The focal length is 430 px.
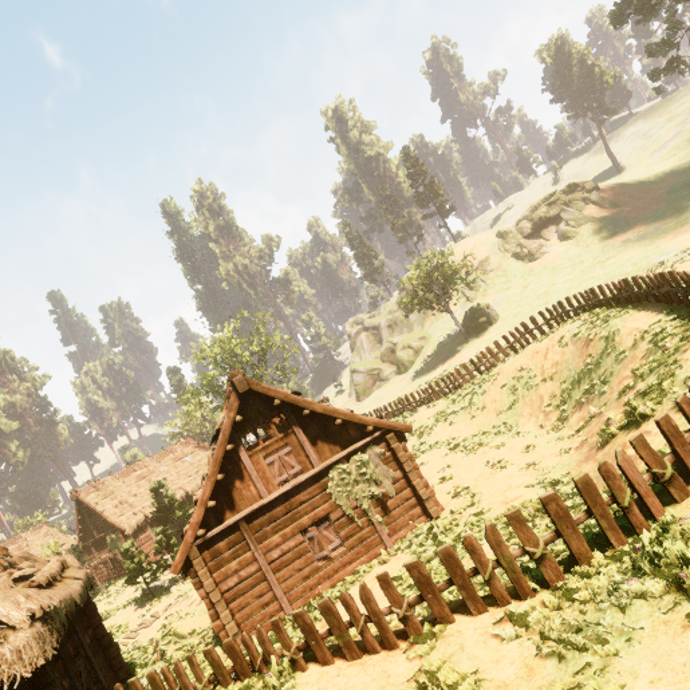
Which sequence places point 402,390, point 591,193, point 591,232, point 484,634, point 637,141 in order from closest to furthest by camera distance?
1. point 484,634
2. point 402,390
3. point 591,232
4. point 591,193
5. point 637,141

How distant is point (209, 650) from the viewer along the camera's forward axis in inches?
331

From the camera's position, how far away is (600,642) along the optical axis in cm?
528

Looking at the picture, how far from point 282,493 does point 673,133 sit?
3352 inches

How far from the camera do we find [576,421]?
668 inches

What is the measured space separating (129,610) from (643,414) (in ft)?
89.6

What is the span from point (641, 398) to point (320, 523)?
34.1 feet

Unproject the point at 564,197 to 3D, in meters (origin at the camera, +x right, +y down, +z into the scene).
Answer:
(26.10, -17.33, 54.86)

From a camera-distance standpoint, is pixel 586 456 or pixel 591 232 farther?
pixel 591 232

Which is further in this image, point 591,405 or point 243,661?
point 591,405

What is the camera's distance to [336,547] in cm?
1437

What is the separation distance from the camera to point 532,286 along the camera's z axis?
49.1m

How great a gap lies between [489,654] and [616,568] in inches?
91.1

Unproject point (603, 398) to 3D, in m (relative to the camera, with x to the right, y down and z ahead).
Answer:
(9.05, 1.98, 15.69)

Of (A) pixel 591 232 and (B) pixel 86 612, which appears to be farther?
(A) pixel 591 232

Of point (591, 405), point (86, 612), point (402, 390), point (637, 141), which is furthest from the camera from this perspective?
point (637, 141)

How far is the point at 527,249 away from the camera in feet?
178

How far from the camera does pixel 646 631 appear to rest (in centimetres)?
521

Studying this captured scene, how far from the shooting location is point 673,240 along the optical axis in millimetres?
36143

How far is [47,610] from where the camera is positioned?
26.7 ft

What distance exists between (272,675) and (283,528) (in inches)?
248

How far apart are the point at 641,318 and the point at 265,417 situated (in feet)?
46.3

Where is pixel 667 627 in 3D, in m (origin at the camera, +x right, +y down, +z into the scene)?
(3.81, 3.37, 5.13)
